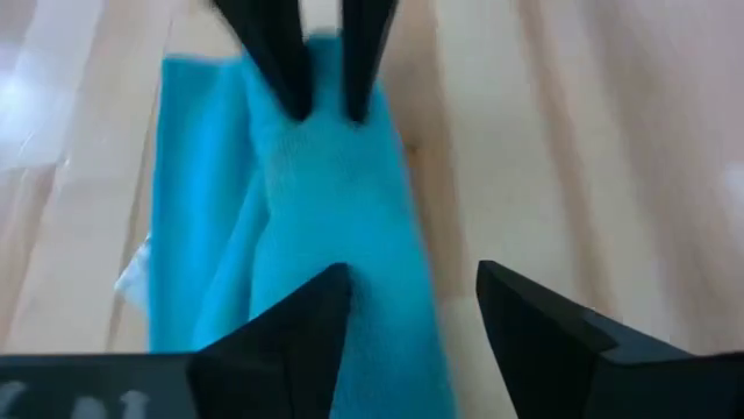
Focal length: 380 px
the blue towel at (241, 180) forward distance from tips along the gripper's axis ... 0.053 meters
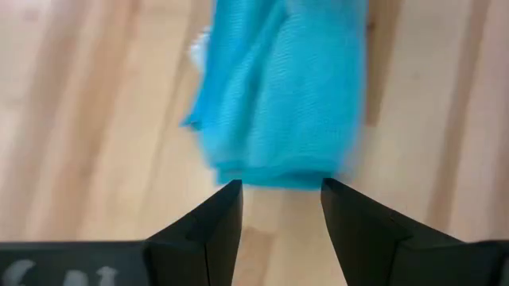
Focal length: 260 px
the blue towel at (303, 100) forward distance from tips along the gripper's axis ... 0.027 meters
